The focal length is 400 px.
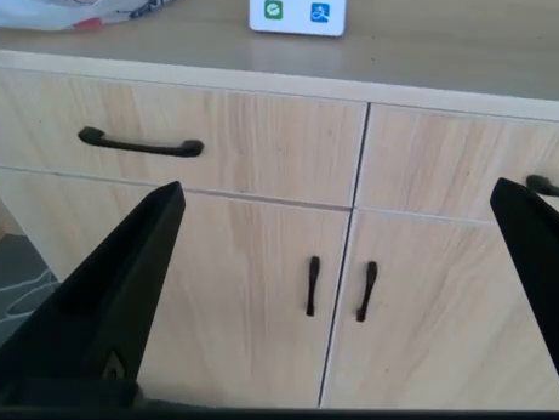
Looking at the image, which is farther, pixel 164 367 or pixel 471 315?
pixel 164 367

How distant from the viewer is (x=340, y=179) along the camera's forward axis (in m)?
0.42

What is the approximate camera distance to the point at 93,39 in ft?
1.28

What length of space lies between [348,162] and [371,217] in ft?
0.29

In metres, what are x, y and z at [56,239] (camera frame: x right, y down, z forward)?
(-0.320, 0.043, 0.596)

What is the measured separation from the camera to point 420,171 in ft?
1.29

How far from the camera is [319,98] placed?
0.35m

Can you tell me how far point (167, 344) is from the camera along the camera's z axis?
84.7 centimetres

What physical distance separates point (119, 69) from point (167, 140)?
80mm

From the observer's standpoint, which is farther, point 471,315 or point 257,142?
point 471,315

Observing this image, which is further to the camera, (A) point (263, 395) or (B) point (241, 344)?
(A) point (263, 395)

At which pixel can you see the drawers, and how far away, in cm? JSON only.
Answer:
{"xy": [143, 125], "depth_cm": 40.4}

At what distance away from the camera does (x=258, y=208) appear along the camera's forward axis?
471mm

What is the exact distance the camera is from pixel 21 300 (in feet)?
4.34

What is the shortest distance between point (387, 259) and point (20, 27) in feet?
1.49

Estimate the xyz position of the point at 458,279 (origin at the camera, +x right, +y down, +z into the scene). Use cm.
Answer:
(24.6, 9.5, 52.5)

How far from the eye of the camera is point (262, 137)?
39.2cm

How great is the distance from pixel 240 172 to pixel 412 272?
270mm
